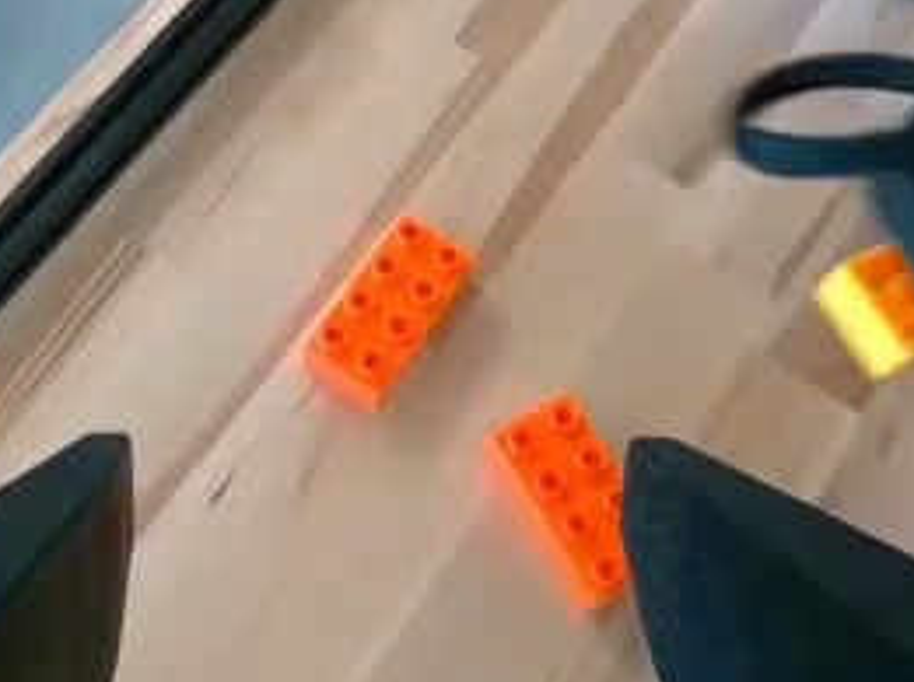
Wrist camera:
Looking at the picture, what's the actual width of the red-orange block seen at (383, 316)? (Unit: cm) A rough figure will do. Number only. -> 3
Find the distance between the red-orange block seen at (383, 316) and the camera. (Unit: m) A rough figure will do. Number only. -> 0.40
